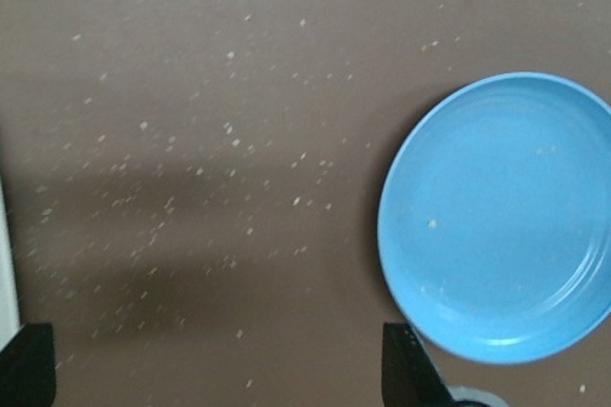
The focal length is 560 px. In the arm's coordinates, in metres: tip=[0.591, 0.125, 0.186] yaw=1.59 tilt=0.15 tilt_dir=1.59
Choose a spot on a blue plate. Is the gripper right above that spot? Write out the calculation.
Blue plate: at (514, 209)
Going straight down, the gripper lands at: (193, 194)
Gap right in the image: about 0.224 m
Gap up in the image: about -0.022 m
Image right, in the arm's axes = (cos(yaw), sin(yaw)) = (cos(1.59), sin(1.59)) = (-0.019, 1.000)
Image up, in the arm's axes = (-sin(yaw), cos(yaw)) = (-1.000, -0.019)
Move = gap right * image right + gap up * image up = 0.224 * (-0.019, 1.000) + (-0.022) * (-1.000, -0.019) = (0.018, 0.224) m
Target = tip + move = (0.591, 0.125) + (0.018, 0.224) = (0.609, 0.349) m
Distance to move = sqrt(0.018^2 + 0.224^2) = 0.225 m
Lined up (within 0.02 m)? 0.225 >= 0.02, so no
